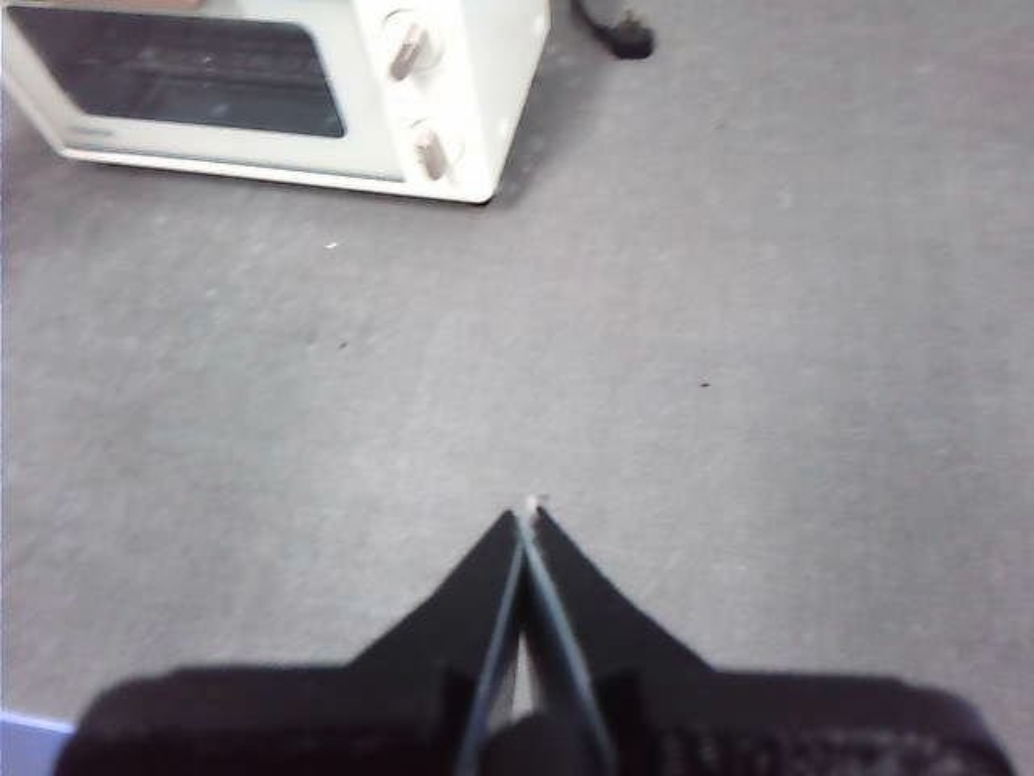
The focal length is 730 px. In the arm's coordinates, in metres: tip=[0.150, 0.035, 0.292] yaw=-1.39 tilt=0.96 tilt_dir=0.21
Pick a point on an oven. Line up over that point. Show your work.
Oven: at (469, 113)
Where the gripper would land: (550, 750)
Error right in the image ≈ -0.045 m
Error up in the image ≈ 0.348 m
Image right, in the arm's axes = (cos(yaw), sin(yaw)) = (cos(-1.39), sin(-1.39)) = (0.180, -0.984)
Image up, in the arm's axes = (-sin(yaw), cos(yaw)) = (0.984, 0.180)
Move = error right · image right + error up · image up = -0.045 · (0.180, -0.984) + 0.348 · (0.984, 0.180) = (0.334, 0.107) m
Goal = tip + move = (0.150, 0.035) + (0.334, 0.107) = (0.484, 0.142) m
Length of the move = √(0.334² + 0.107²) = 0.351 m
Lined up to begin with (within 0.02 m)? 0.351 ≥ 0.02, so no
